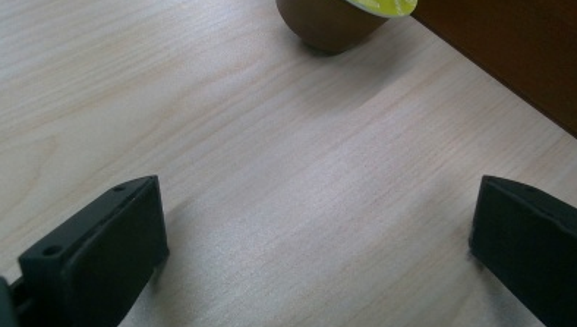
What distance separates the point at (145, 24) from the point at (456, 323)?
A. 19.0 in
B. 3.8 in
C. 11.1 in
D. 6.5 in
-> D. 6.5 in
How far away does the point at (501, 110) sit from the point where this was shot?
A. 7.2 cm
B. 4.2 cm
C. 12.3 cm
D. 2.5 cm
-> C. 12.3 cm
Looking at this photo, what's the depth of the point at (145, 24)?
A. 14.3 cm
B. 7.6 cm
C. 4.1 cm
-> A. 14.3 cm
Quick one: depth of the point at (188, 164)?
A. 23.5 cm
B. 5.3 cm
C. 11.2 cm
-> C. 11.2 cm
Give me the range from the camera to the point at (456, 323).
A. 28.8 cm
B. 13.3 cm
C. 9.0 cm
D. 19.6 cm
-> C. 9.0 cm
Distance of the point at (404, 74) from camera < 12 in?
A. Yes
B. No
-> A. Yes
